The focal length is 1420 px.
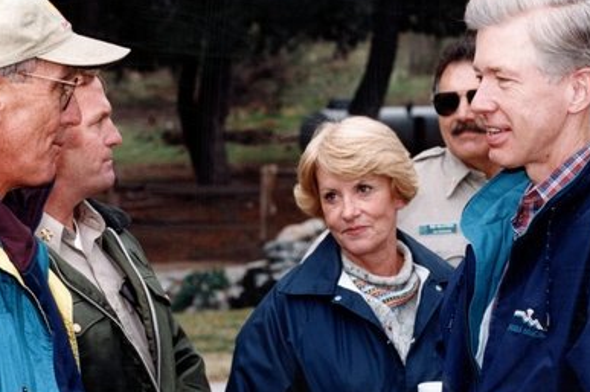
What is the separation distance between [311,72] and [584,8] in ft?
20.9

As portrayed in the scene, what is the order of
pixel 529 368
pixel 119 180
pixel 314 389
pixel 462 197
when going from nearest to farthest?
pixel 529 368
pixel 314 389
pixel 462 197
pixel 119 180

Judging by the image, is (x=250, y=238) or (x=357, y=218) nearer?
(x=357, y=218)

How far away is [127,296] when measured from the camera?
3.54 m

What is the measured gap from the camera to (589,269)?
2.49 m

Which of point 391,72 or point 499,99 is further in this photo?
point 391,72

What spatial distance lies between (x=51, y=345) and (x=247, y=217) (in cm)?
651

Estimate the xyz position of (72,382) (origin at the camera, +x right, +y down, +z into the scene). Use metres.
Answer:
(-0.43, 0.36, 2.76)

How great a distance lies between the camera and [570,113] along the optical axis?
2.66 meters

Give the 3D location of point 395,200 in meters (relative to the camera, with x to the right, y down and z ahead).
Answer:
(0.27, 0.01, 3.82)

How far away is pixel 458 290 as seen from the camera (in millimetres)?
2873

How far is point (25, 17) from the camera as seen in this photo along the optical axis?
8.98 ft

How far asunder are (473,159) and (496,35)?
1643 millimetres

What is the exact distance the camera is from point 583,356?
2.45m

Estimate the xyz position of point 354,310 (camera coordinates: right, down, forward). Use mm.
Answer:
(147, 283, 3504)

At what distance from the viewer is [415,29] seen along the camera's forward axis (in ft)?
29.6

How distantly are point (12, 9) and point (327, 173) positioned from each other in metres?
1.23

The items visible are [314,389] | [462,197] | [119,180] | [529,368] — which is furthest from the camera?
[119,180]

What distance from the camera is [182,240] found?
906 centimetres

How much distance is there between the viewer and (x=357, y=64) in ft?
29.5

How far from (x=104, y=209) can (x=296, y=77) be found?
5329 mm

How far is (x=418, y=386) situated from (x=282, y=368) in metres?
0.37
